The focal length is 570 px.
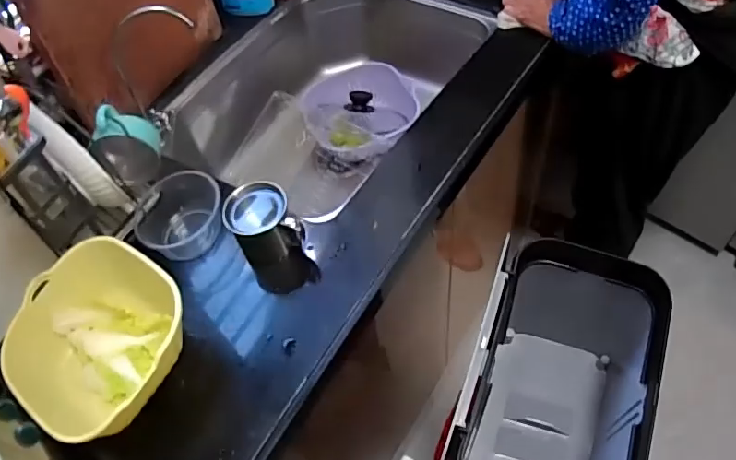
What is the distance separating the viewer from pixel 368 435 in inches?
46.04

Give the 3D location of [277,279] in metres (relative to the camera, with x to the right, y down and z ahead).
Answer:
(-0.113, 0.059, 0.703)

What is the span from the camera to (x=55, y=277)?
2.000 feet

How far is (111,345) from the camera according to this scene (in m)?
0.607

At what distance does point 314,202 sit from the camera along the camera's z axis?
0.965 m

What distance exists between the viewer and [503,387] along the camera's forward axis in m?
0.815

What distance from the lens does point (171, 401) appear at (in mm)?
600

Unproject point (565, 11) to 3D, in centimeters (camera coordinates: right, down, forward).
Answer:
(26.1, -31.4, 71.6)

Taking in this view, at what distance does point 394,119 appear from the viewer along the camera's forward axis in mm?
1035

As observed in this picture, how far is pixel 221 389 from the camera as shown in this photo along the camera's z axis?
589mm

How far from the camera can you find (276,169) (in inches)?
40.55
